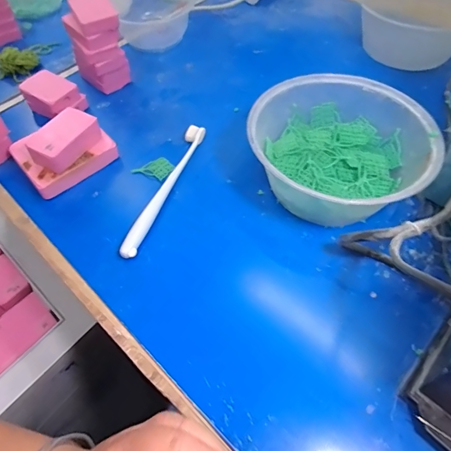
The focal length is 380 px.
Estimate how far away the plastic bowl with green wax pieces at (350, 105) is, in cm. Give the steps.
Edge pixels: (249, 145), (445, 145)
True size across the line of sight: about 19.7 cm
Size in pixels = 445 - 249 = 196 px
Depth = focal length * true size / size in pixels = 380 * 19.7 / 196 = 38.2 cm
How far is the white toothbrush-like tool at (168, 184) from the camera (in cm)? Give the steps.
Edge pixels: (199, 127), (123, 258)
True size across the line of sight: about 16.3 cm
Size in pixels = sqrt((199 - 123)^2 + (258 - 127)^2) = 151 px
Depth = focal length * true size / size in pixels = 380 * 16.3 / 151 = 41.0 cm
